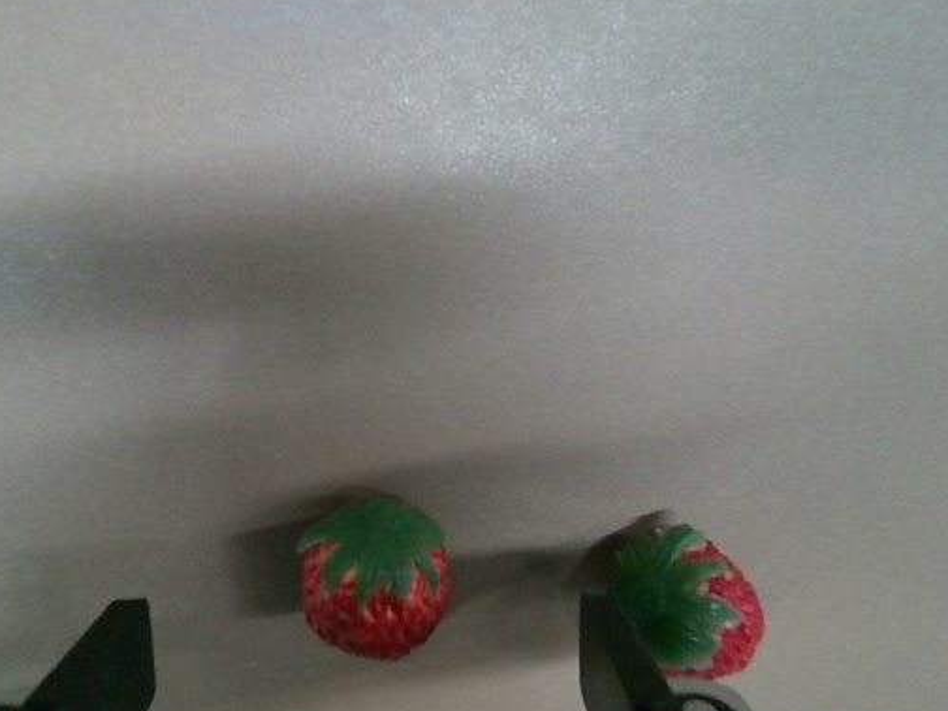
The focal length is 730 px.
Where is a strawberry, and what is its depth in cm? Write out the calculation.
Position in the image: (375, 565)
Opposite edges: (368, 498), (383, 657)
Apparent size = sqrt((383 - 368)^2 + (657 - 498)^2) = 160 px
True size ≈ 3.1 cm
Distance from the camera = focal length * true size / apparent size = 730 * 3.1 / 160 = 14.1 cm
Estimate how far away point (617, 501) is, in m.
0.17
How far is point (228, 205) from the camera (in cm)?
14.7
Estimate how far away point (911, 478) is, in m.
0.17
